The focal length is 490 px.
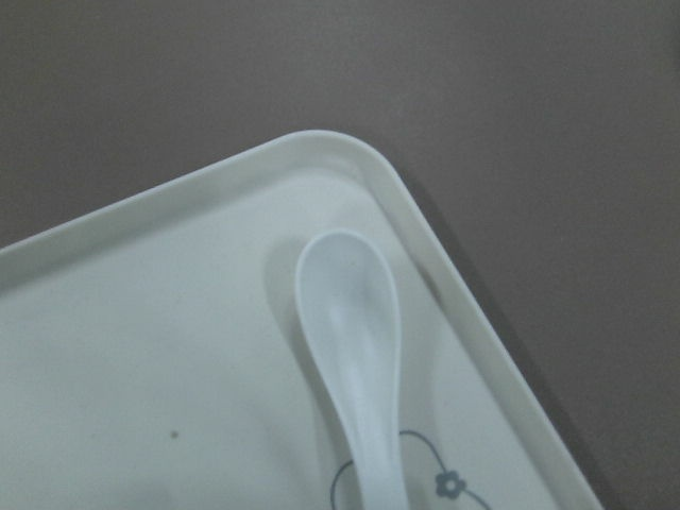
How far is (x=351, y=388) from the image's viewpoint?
17.6cm

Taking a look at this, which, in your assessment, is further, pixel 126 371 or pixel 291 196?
pixel 291 196

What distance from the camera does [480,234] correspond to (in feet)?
0.68

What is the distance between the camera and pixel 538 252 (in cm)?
20.5

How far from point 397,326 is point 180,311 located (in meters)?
0.08

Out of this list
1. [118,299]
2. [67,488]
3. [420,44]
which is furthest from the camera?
[420,44]

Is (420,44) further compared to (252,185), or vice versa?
(420,44)

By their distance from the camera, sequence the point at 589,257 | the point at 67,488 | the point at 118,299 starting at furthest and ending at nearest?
the point at 589,257 > the point at 118,299 > the point at 67,488

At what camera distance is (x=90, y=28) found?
8.77 inches

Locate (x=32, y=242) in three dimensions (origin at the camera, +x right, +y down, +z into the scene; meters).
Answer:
(-0.112, -0.006, 0.179)

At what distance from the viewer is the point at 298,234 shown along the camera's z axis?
0.20 m

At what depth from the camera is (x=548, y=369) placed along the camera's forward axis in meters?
0.19

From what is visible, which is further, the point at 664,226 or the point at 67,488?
the point at 664,226

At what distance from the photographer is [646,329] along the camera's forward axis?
199 millimetres

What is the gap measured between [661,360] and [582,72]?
0.445 ft

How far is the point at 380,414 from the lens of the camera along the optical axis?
0.571 feet

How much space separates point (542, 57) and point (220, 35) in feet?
0.50

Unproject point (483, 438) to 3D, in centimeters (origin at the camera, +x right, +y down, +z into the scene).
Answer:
(5.2, 6.6, 18.0)

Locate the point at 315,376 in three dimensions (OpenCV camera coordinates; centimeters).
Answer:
(-0.9, 4.4, 18.2)

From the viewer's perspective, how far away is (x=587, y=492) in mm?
169

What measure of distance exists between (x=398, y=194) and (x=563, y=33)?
129 mm

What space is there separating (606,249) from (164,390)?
185 mm

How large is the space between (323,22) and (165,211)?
0.12m
